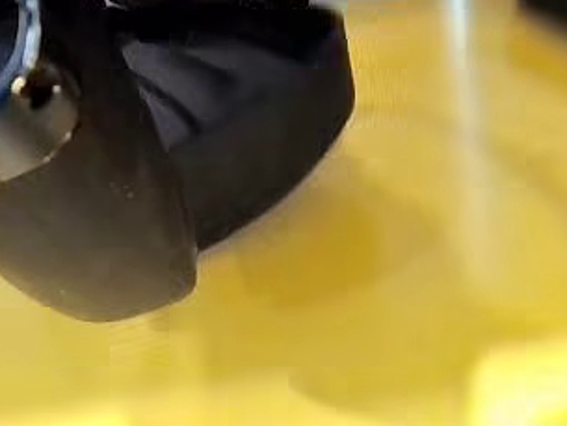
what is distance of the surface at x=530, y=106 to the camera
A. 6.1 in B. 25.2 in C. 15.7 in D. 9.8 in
D
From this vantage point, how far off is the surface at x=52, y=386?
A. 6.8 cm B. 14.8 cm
B
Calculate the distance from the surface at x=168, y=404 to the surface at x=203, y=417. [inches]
0.4 in
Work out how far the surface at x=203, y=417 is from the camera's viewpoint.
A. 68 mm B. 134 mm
B
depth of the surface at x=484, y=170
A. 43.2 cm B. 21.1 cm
B
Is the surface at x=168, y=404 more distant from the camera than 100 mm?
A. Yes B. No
A
